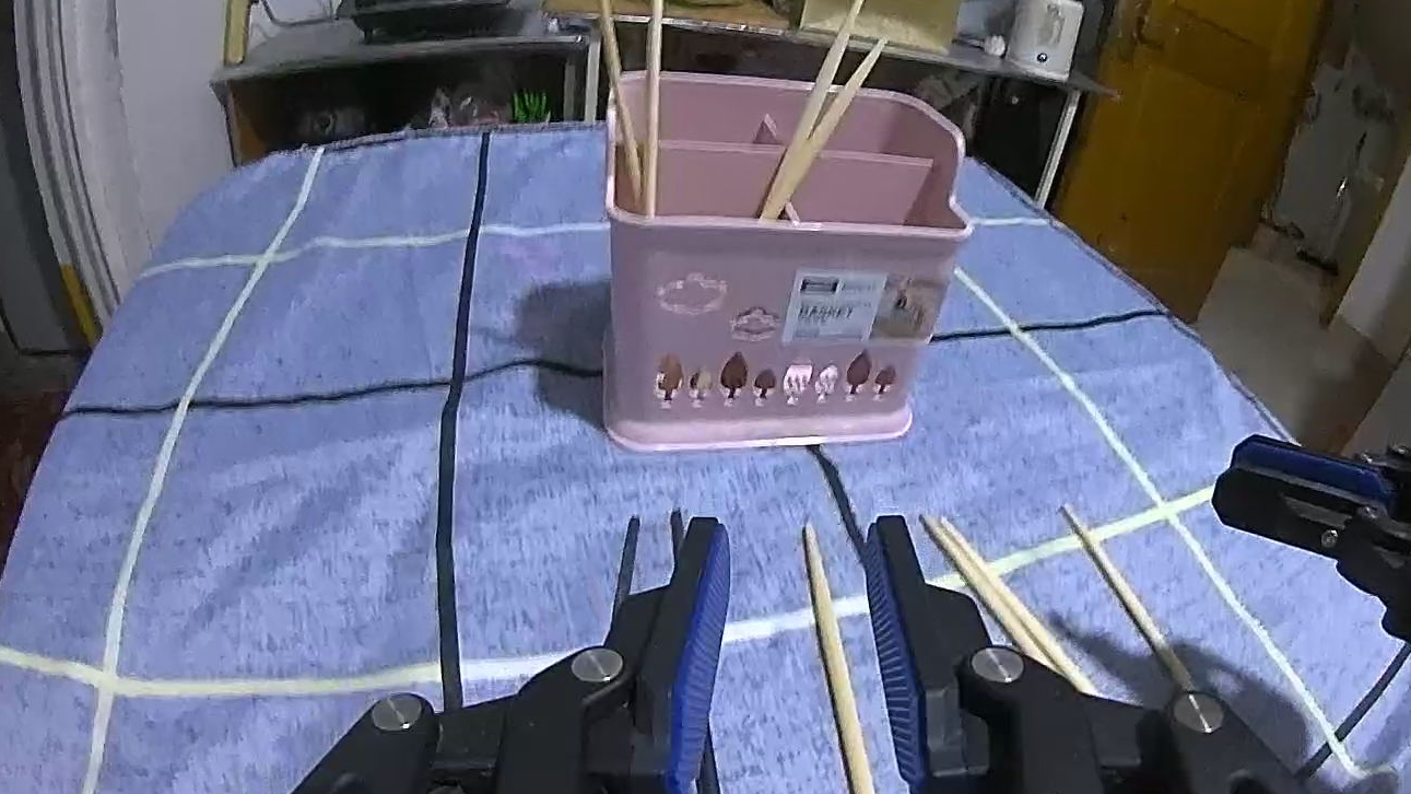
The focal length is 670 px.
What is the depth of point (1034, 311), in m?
0.443
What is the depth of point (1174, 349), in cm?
43.4
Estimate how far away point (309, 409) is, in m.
0.256
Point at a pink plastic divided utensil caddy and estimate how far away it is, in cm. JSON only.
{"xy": [789, 330], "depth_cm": 27.2}
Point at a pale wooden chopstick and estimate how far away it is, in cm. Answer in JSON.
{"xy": [1178, 670], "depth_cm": 23.0}
